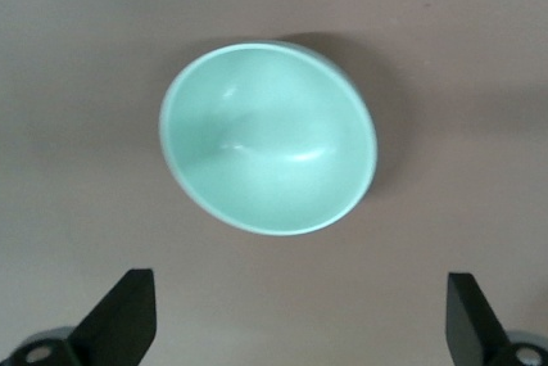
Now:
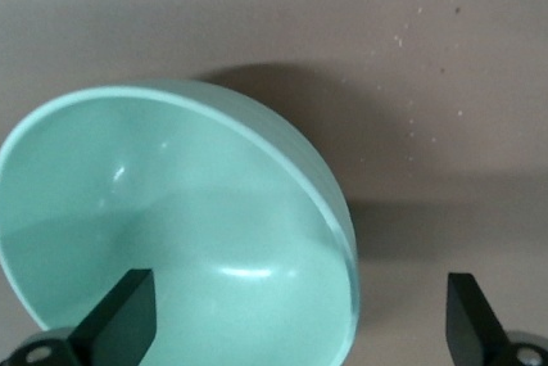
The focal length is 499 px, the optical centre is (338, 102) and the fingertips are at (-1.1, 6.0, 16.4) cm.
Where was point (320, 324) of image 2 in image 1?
[350, 175]
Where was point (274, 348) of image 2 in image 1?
[316, 195]
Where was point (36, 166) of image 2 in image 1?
[189, 89]
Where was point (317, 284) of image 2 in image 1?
[348, 155]
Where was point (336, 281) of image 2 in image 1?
[362, 150]
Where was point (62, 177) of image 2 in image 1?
[197, 97]
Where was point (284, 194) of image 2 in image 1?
[331, 103]
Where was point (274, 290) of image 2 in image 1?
[318, 162]
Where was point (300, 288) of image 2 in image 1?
[336, 159]
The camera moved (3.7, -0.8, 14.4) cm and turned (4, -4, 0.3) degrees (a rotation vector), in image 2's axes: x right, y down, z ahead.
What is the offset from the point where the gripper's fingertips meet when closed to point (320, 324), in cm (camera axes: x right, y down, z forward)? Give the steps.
Match in image 1: (350, 175)
Lens distortion: small
With the camera's turn undone = (350, 175) rotated by (-4, 4, -0.3) degrees = (386, 211)
Parallax in y = 211 - 324 = -113 px
Pixels from centre = 211 - 102 = 109 px
Depth = (focal length * move down - pixels from centre * move ahead) / parallax = (499 * (-0.8) - 109 * 14.4) / (-113) = (-399.2 - 1569.6) / (-113) = -1968.8 / (-113) = 17.4 cm
Right of the camera = (x - centre x) * depth / focal length = (320 - 338) * 17.4 / 499 = -0.6 cm
Down from the camera = (y - centre y) * depth / focal length = (324 - 102) * 17.4 / 499 = 7.7 cm
From the fingertips = (right, down, depth) - fingertips = (-0.6, 7.7, 17.4) - (-1.1, 6.0, 16.4) = (0.5, 1.7, 1.0) cm
Between the fingers? no
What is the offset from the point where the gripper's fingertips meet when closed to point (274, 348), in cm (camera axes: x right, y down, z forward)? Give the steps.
Match in image 1: (316, 195)
Lens distortion: small
With the camera's turn undone = (316, 195) rotated by (-4, 4, -0.3) degrees = (351, 232)
Parallax in y = 232 - 348 = -116 px
Pixels from centre = 232 - 102 = 130 px
Depth = (focal length * move down - pixels from centre * move ahead) / parallax = (499 * (-0.8) - 130 * 14.4) / (-116) = (-399.2 - 1872) / (-116) = -2271.2 / (-116) = 19.6 cm
Right of the camera = (x - centre x) * depth / focal length = (274 - 338) * 19.6 / 499 = -2.5 cm
Down from the camera = (y - centre y) * depth / focal length = (348 - 102) * 19.6 / 499 = 9.7 cm
From the fingertips = (right, down, depth) - fingertips = (-2.5, 9.7, 19.6) - (-1.1, 6.0, 16.4) = (-1.4, 3.7, 3.2) cm
Between the fingers? no
